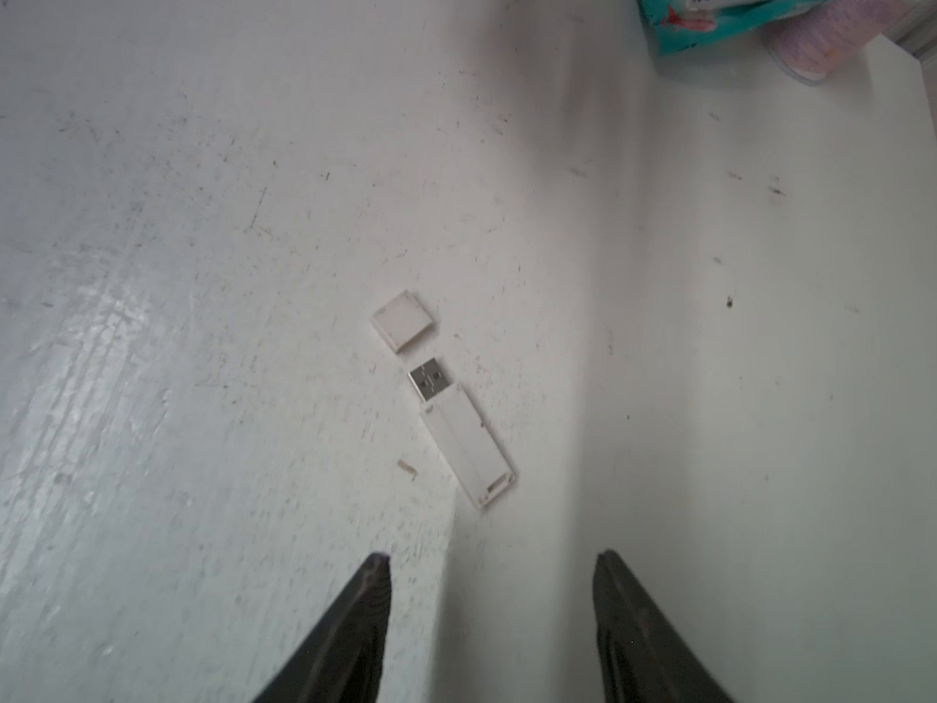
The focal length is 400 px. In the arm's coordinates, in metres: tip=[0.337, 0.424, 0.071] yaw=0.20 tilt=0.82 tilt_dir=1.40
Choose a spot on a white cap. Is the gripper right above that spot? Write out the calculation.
White cap: at (403, 321)
Spot straight below the gripper: (441, 538)
Error right in the image ≈ -0.020 m
Error up in the image ≈ 0.072 m
Image right, in the arm's axes = (cos(yaw), sin(yaw)) = (cos(0.20), sin(0.20)) = (0.980, 0.199)
Image up, in the arm's axes = (-sin(yaw), cos(yaw)) = (-0.199, 0.980)
Move = error right · image right + error up · image up = -0.020 · (0.980, 0.199) + 0.072 · (-0.199, 0.980) = (-0.034, 0.067) m
Target = tip + move = (0.337, 0.424) + (-0.034, 0.067) = (0.303, 0.491) m
Length of the move = √((-0.034)² + 0.067²) = 0.075 m
Lined up (within 0.02 m)? 0.075 ≥ 0.02, so no
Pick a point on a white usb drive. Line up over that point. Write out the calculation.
White usb drive: at (467, 445)
Spot straight below the gripper: (441, 538)
Error right in the image ≈ 0.006 m
Error up in the image ≈ 0.030 m
Image right, in the arm's axes = (cos(yaw), sin(yaw)) = (cos(0.20), sin(0.20)) = (0.980, 0.199)
Image up, in the arm's axes = (-sin(yaw), cos(yaw)) = (-0.199, 0.980)
Move = error right · image right + error up · image up = 0.006 · (0.980, 0.199) + 0.030 · (-0.199, 0.980) = (0.000, 0.031) m
Target = tip + move = (0.337, 0.424) + (0.000, 0.031) = (0.337, 0.455) m
Length of the move = √(0.000² + 0.031²) = 0.031 m
Lined up before the move (within 0.02 m)? 0.031 ≥ 0.02, so no
